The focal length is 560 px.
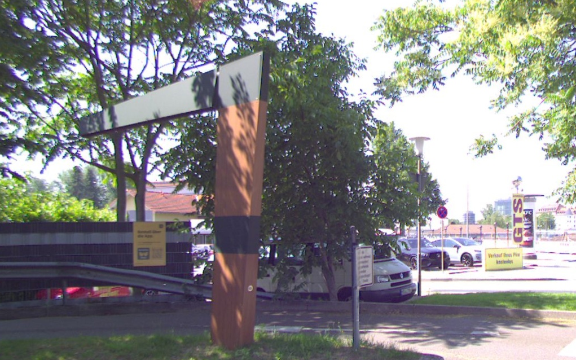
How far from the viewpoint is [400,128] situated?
79126 mm

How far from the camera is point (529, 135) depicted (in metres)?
14.1

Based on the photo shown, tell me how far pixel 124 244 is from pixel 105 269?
0.70 meters

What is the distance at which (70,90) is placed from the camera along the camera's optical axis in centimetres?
1523

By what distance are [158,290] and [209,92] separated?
5.45 metres

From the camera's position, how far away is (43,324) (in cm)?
914

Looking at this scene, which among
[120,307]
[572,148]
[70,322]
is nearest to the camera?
[70,322]

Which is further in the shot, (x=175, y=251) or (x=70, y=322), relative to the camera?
(x=175, y=251)

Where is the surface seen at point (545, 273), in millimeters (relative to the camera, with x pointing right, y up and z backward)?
(11795, -4113, -24069)

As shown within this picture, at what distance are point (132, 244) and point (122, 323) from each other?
228cm

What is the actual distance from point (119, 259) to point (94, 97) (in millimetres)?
3785

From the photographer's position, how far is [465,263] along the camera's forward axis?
29.9 metres

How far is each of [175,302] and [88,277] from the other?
1.62 m

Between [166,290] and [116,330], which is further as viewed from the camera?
[166,290]

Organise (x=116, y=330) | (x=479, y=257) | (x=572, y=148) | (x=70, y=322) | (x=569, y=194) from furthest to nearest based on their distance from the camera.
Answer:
(x=479, y=257) > (x=572, y=148) > (x=569, y=194) > (x=70, y=322) > (x=116, y=330)

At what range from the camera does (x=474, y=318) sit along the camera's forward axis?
893cm

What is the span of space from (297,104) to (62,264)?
526 cm

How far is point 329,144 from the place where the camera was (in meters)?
10.3

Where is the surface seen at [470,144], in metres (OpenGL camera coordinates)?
(4.77, 0.91, -14.20)

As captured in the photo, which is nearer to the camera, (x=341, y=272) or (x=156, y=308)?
(x=156, y=308)

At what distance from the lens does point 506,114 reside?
13.8 metres

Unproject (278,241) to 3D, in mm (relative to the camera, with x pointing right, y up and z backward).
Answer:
(-174, -1219, -11516)

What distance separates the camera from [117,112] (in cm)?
835
